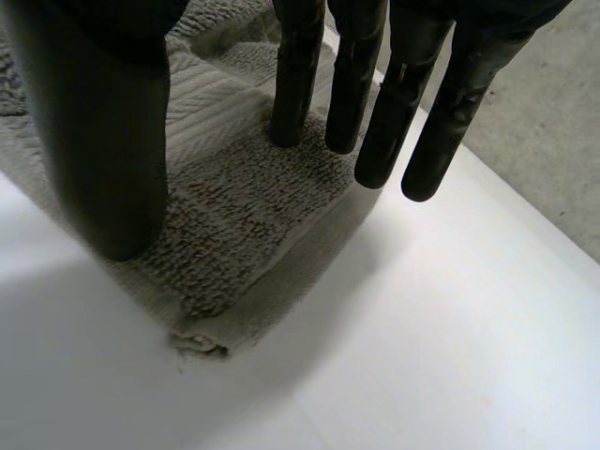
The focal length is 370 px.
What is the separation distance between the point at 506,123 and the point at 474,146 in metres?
0.051

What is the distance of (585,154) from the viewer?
47.7 centimetres

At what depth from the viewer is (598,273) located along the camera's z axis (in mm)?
452

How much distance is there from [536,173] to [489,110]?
0.366 ft

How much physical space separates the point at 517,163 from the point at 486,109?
3.55 inches

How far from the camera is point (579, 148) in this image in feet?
1.575

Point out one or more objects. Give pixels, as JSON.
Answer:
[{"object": "towel", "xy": [234, 206]}]

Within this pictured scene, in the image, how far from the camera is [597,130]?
466 millimetres

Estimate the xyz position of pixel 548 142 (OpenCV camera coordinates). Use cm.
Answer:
(34.3, -10.9, 49.7)

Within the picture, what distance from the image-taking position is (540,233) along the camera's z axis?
0.447 m

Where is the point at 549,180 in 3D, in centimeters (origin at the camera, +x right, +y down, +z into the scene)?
(35.0, -5.7, 50.6)

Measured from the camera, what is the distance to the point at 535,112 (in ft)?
1.637

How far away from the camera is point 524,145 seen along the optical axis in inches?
20.26

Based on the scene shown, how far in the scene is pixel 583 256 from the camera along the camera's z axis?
0.474 metres
